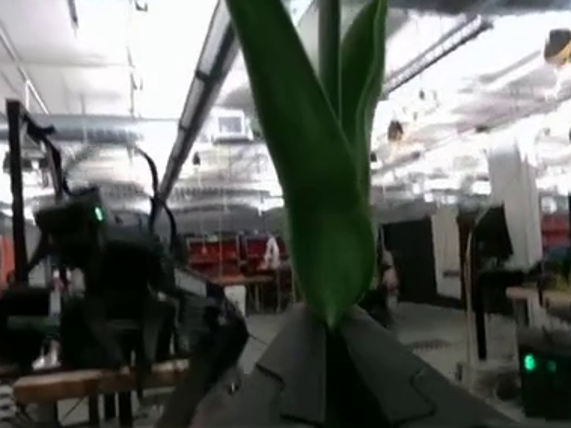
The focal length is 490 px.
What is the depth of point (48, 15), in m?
3.427
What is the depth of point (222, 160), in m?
5.483
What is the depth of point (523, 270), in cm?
387.6
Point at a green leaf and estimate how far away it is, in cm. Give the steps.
Pixel: (329, 211)
Edges: (270, 153), (343, 135)
Apparent size = sqrt((343 - 270)^2 + (153 - 135)^2) = 75 px
True size ≈ 1.5 cm
Distance = focal length * true size / apparent size = 490 * 1.5 / 75 = 9.8 cm
